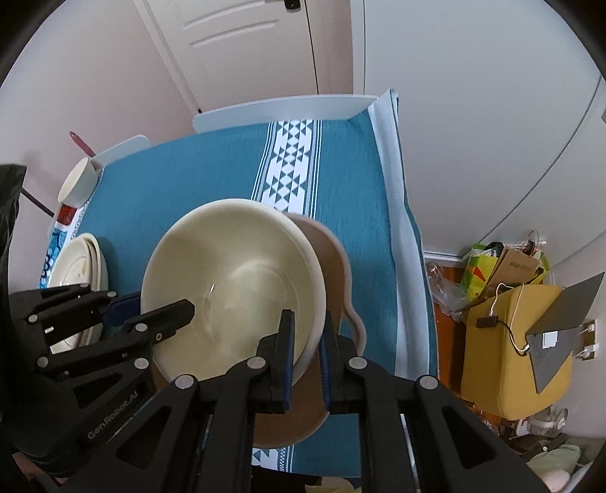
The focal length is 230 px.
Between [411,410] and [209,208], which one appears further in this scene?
[209,208]

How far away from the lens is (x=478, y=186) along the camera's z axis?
0.445 metres

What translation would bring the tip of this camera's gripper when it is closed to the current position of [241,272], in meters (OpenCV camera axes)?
(-0.047, -0.026, 0.037)

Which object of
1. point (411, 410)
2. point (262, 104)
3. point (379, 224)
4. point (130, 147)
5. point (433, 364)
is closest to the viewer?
point (411, 410)

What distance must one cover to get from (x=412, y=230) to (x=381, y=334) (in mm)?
80

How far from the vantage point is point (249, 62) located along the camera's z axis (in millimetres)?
827

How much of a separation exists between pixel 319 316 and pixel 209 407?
6.0cm

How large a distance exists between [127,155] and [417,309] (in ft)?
1.621

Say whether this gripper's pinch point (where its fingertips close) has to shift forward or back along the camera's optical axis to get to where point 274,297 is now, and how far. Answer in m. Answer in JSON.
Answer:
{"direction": "forward", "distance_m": 0.029}

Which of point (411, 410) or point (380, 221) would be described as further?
point (380, 221)

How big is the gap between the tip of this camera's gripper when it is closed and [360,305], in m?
0.063

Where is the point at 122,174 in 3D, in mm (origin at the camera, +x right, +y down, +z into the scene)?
(-320, -146, 298)

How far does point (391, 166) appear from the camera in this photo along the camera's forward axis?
177mm

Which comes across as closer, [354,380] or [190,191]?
[354,380]

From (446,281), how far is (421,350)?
2.632ft

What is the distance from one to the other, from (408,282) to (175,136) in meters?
1.392

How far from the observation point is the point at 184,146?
284mm

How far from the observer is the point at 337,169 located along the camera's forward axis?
226 mm

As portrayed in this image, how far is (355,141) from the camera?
23.6 centimetres

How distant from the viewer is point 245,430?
49 mm

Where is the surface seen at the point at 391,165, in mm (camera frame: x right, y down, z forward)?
(72, -77, 175)

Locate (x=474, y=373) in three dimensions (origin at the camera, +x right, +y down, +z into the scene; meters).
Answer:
(0.522, 0.354, 0.510)

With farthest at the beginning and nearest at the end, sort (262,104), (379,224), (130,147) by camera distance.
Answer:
(130,147)
(262,104)
(379,224)

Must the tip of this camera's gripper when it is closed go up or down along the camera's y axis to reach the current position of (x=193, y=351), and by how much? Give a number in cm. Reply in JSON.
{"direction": "down", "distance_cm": 2.4}

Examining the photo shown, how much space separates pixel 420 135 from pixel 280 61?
2.932 ft

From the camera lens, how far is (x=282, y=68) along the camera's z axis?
853 mm

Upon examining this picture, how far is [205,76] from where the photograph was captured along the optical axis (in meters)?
0.889
